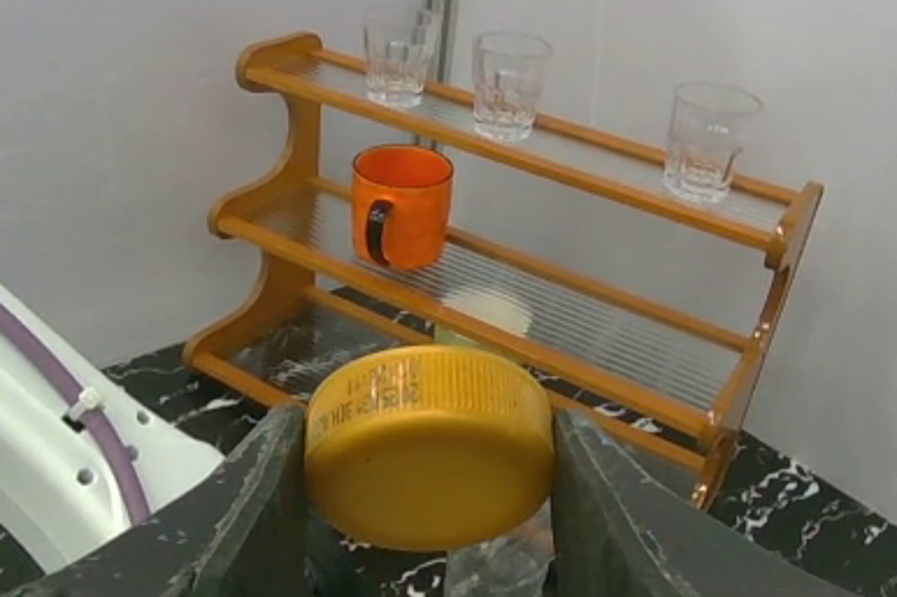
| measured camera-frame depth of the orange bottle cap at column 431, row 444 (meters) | 0.124 |
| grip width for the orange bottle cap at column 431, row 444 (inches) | 1.4 |
